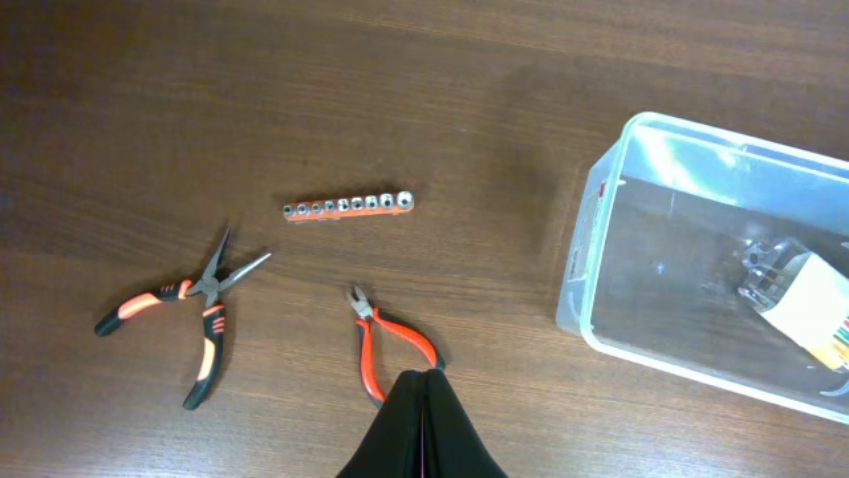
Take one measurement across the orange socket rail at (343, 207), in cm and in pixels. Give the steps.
True span ≈ 12.1 cm
Endpoints: (283, 213), (412, 201)
Span in pixels = sqrt((412 - 283)^2 + (213 - 201)^2) = 130 px
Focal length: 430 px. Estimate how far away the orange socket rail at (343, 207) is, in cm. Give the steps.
Depth = focal length * true span / span in pixels = 430 * 12.1 / 130 = 40.0 cm
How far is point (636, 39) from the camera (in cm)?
44.5
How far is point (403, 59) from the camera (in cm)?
43.8
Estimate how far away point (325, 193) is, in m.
0.415
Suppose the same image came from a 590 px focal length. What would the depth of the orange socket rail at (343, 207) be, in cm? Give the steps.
Depth = focal length * true span / span in pixels = 590 * 12.1 / 130 = 54.9 cm
